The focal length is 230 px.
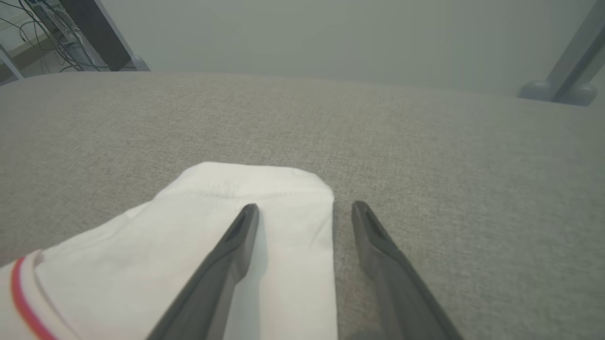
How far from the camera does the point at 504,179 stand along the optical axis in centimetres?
11.2

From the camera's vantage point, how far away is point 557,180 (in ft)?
0.354

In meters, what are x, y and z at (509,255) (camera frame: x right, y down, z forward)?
(0.086, 0.028, 0.094)

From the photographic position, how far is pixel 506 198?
10.6 centimetres

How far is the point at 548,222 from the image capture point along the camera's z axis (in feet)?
0.322

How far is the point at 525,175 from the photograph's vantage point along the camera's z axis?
0.111 meters

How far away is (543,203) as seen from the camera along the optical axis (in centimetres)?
10.2

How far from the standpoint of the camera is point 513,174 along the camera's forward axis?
0.113 m

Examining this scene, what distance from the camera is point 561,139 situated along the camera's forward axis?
0.405 ft

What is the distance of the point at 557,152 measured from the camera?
0.386 feet
